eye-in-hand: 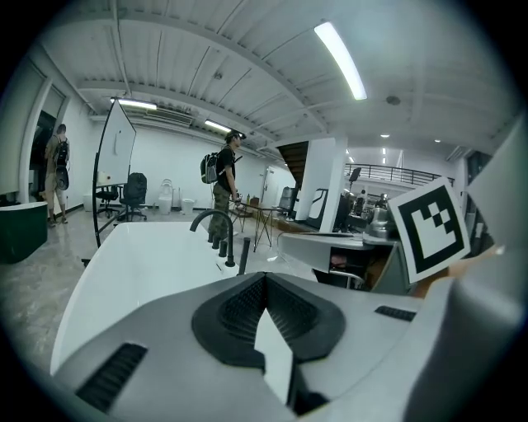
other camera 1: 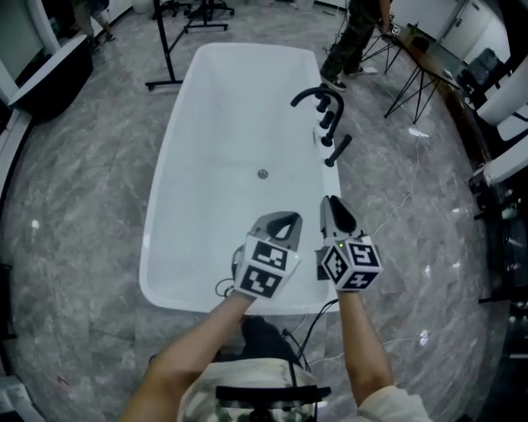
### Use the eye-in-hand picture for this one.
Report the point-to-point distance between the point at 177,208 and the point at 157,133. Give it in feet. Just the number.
8.5

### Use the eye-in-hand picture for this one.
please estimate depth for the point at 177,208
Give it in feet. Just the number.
12.7

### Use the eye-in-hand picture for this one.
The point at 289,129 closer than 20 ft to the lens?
Yes

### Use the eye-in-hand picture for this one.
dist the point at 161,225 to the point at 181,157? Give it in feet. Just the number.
12.4

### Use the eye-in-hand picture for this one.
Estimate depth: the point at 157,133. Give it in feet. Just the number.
9.5

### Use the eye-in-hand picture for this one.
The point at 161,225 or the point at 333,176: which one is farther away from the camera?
point at 333,176

